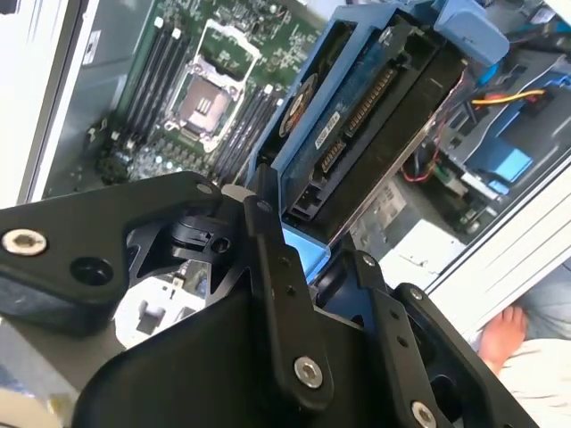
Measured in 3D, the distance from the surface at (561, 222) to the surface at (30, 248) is 66 centimeters.
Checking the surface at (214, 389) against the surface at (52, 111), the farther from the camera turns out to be the surface at (52, 111).
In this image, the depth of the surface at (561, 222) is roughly 53 centimeters.
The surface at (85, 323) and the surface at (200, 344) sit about 2 centimeters from each other.
